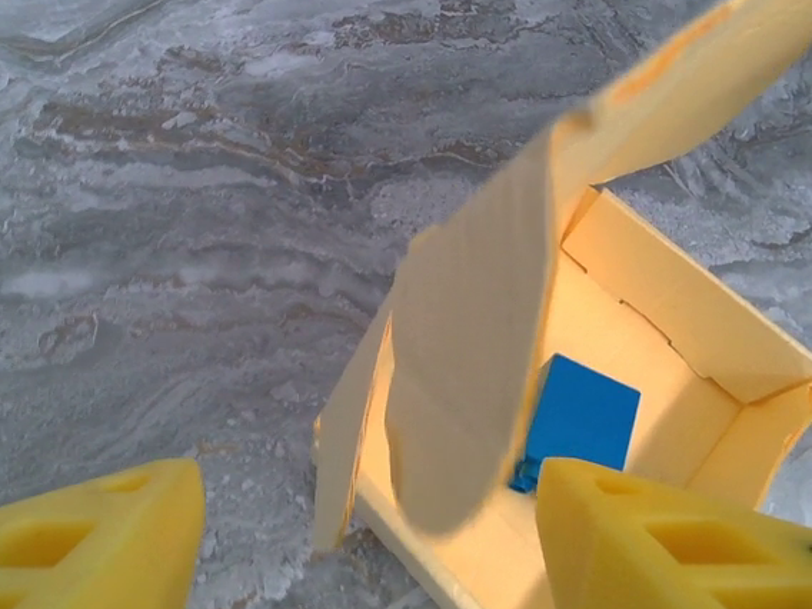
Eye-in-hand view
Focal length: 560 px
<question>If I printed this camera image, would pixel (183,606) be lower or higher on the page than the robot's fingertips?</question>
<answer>lower</answer>
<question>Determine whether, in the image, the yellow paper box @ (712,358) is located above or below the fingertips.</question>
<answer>above</answer>
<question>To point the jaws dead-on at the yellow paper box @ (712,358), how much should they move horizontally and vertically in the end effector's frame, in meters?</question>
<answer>0.139 to the right, 0.054 down</answer>
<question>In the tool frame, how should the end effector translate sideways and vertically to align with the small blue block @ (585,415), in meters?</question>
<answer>0.072 to the right, 0.049 down</answer>
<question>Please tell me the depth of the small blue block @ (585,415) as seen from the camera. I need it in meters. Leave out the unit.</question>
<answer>0.185</answer>
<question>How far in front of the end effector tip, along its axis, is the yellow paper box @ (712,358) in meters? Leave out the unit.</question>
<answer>0.122</answer>
